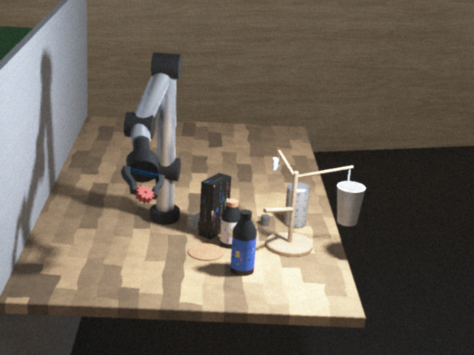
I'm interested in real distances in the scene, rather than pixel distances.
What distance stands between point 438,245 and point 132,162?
2.562 meters

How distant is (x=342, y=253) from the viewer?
2.295 meters

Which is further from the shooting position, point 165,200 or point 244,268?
point 165,200

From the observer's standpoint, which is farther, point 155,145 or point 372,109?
point 372,109

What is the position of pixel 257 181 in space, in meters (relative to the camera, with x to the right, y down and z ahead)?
(0.068, 0.014, 2.754)

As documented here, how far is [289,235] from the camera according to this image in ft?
7.536

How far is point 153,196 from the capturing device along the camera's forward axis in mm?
2052

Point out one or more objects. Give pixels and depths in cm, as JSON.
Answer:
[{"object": "cup", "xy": [349, 203], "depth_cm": 216.8}, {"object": "box", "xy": [213, 204], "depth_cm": 228.8}]

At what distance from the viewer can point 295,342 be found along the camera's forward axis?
10.931 feet

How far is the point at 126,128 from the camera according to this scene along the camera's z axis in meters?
2.206

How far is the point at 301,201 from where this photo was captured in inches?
94.35

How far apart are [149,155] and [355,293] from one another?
2.050 ft

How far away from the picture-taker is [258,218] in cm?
247.7

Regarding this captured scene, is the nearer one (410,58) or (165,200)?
(165,200)

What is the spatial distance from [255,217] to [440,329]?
139.0 centimetres

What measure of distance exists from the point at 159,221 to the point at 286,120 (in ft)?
9.990

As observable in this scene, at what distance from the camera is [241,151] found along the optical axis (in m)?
3.014

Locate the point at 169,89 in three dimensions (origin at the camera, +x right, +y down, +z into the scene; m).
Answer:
(-0.182, -0.235, 2.227)
